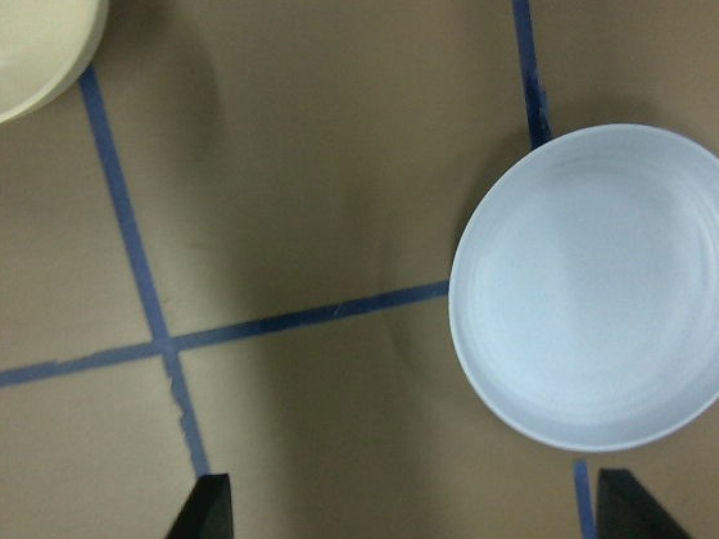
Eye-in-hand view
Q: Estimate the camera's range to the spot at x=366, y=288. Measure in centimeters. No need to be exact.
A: Looks like 39 cm.
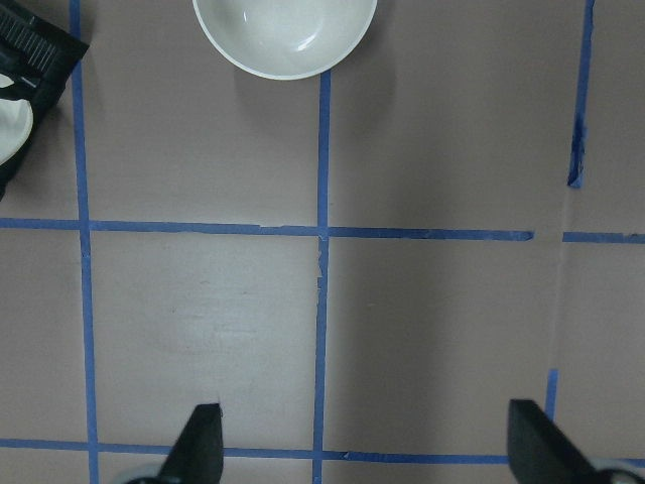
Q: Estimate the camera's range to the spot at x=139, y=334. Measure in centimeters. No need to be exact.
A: Looks like 48 cm.
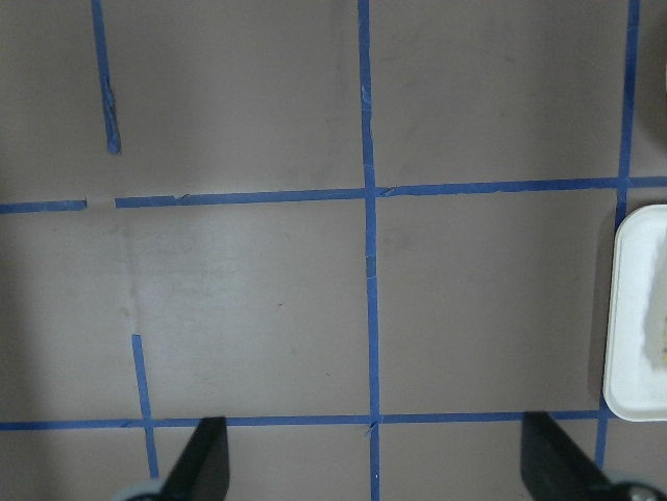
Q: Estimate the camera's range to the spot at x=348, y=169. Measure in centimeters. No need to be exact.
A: Looks like 46 cm.
